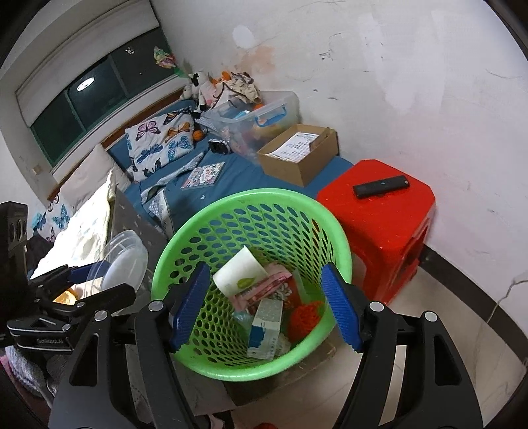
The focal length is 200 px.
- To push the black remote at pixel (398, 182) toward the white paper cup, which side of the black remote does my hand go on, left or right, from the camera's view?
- right
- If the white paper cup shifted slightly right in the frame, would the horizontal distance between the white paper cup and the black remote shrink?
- yes
